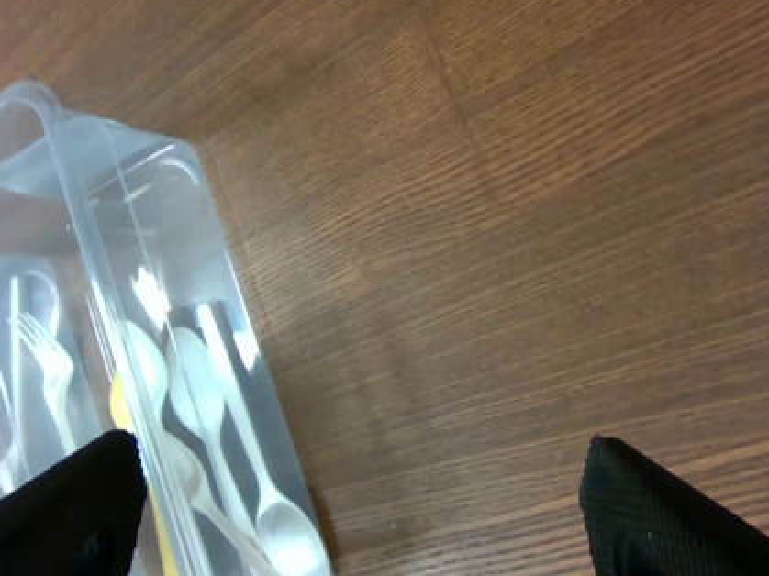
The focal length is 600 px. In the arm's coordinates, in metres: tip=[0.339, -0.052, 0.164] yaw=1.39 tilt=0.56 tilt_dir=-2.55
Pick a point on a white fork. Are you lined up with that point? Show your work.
White fork: at (50, 354)
Where the gripper would land: (527, 311)
Error right in the picture ≈ -0.293 m
Error up in the picture ≈ -0.048 m
Picture right, in the arm's axes = (cos(yaw), sin(yaw)) = (cos(1.39), sin(1.39)) = (0.180, 0.984)
Picture up, in the arm's axes = (-sin(yaw), cos(yaw)) = (-0.984, 0.180)
Move = error right × picture right + error up × picture up = -0.293 × (0.180, 0.984) + (-0.048) × (-0.984, 0.180) = (-0.006, -0.297) m
Goal = tip + move = (0.339, -0.052) + (-0.006, -0.297) = (0.333, -0.349) m
Length of the move = √((-0.006)² + (-0.297)²) = 0.297 m
Lined up (within 0.02 m)? 0.297 ≥ 0.02, so no
